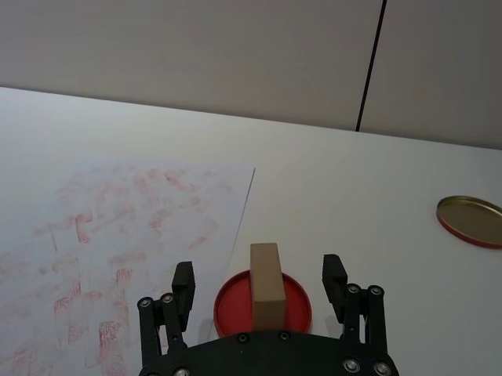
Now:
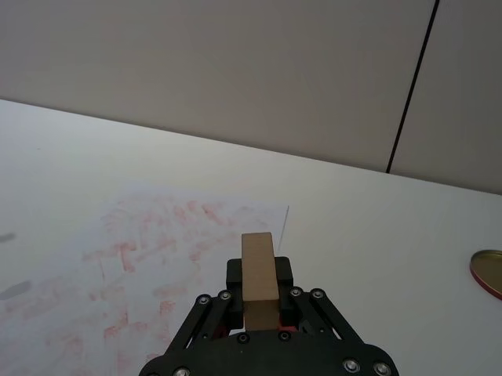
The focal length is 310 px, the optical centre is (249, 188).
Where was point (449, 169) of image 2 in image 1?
[418, 123]
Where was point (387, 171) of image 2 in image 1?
[357, 129]
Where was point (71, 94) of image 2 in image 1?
[22, 69]
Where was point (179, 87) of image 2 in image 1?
[136, 54]
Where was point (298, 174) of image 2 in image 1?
[265, 137]
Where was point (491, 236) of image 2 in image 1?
[458, 185]
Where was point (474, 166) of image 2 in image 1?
[442, 118]
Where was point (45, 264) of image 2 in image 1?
out of view
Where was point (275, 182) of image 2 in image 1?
[241, 146]
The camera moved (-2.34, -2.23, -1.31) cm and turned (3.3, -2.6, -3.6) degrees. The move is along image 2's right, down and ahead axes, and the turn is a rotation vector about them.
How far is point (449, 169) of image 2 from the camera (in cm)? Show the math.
Same point in image 1: (418, 123)
Lens distortion: small
Corrected for the turn = (418, 123) rotated by (-3.3, 2.6, 3.6) degrees = (438, 151)
Disparity in y = 151 - 169 = -18 px
Pixels from centre = 151 - 188 = -37 px
Depth = (focal length · move down - pixels from centre · move ahead) / disparity = (310 · (-2.23) - (-37) · (-1.31)) / (-18) = (-691.3 - 48.47) / (-18) = -739.77 / (-18) = 41.1 cm
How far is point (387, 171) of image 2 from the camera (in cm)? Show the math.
Same point in image 1: (357, 129)
Lens distortion: small
Corrected for the turn = (357, 129) rotated by (-3.3, 2.6, 3.6) degrees = (375, 154)
Disparity in y = 154 - 171 = -17 px
Pixels from centre = 154 - 188 = -34 px
Depth = (focal length · move down - pixels from centre · move ahead) / disparity = (310 · (-2.23) - (-34) · (-1.31)) / (-17) = (-691.3 - 44.54) / (-17) = -735.84 / (-17) = 43.3 cm
